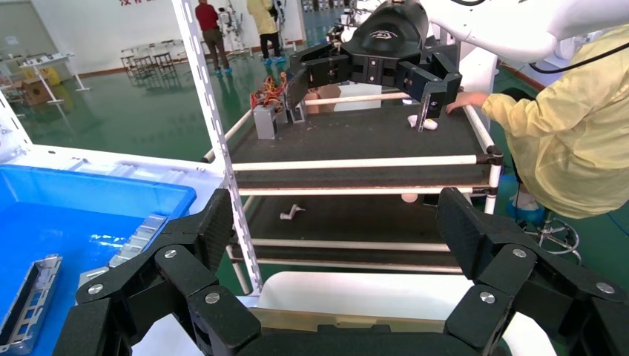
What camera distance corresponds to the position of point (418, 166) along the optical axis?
1.132 m

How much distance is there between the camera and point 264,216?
5.373 ft

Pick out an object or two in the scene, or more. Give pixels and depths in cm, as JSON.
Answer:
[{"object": "bin", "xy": [96, 201], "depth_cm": 55.2}]

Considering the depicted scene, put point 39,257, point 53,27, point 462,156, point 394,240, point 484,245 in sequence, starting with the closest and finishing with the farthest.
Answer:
point 484,245, point 39,257, point 462,156, point 394,240, point 53,27

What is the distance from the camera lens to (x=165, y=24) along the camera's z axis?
584.0 centimetres

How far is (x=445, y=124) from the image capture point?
137.4 cm

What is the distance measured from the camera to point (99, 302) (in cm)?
8.6

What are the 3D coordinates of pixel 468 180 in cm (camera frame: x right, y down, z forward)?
(50.5, -0.4, 106.2)

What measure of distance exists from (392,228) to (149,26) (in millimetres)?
6316

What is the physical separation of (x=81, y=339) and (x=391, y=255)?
1.365m

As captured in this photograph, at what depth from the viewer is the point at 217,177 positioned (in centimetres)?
66.7

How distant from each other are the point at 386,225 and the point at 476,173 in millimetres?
497

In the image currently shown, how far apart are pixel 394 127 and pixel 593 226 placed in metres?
1.508

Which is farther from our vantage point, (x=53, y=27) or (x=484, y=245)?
(x=53, y=27)

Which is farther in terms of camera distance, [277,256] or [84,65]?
[84,65]

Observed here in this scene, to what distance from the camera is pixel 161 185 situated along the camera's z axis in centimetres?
52.6

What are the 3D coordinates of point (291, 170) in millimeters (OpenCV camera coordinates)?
(-91, -43, 1261)

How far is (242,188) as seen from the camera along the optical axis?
1.283 meters
